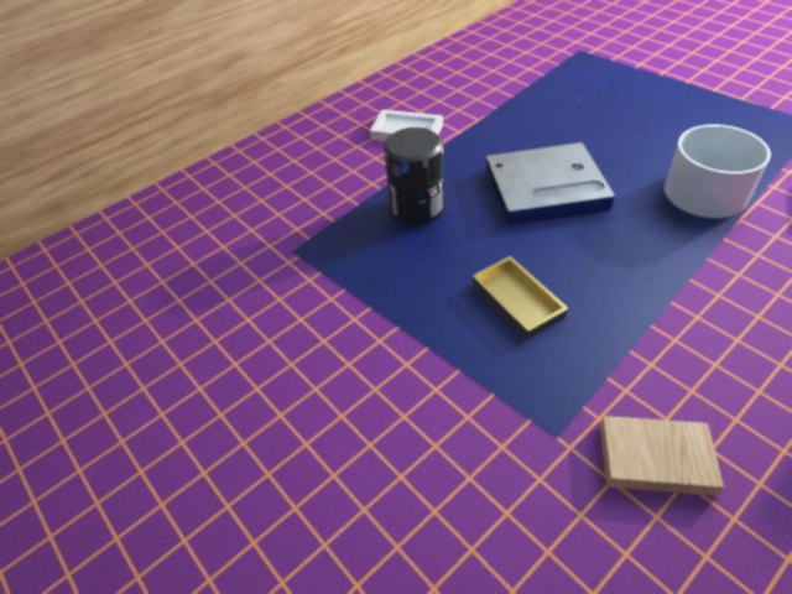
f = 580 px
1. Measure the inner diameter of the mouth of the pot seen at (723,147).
10 centimeters.
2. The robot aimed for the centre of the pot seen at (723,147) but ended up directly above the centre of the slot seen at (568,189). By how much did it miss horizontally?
19 centimeters.
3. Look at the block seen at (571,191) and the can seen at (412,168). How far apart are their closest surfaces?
7 centimeters.
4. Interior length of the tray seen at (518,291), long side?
9 centimeters.
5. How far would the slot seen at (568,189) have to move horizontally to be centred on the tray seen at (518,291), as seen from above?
19 centimeters.
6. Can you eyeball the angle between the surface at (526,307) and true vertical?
90 deg.
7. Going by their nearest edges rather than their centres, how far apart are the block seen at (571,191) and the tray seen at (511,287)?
8 centimeters.
